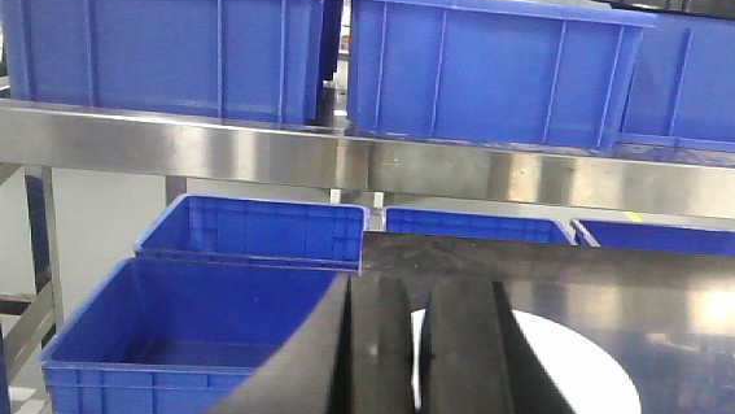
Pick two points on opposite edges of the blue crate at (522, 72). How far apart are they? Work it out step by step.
Actual size: about 31.9 cm
Opposite edges: (350, 55), (629, 83)
Apparent size = sqrt((629 - 350)^2 + (83 - 55)^2) = 280 px
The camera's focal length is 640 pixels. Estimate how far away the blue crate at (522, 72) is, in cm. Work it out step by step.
Distance = focal length * actual size / apparent size = 640 * 31.9 / 280 = 72.9 cm
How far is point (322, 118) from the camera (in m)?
0.754
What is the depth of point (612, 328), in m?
0.540
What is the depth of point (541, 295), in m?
0.586
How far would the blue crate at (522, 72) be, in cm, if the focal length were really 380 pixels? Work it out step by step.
Distance = focal length * actual size / apparent size = 380 * 31.9 / 280 = 43.3 cm
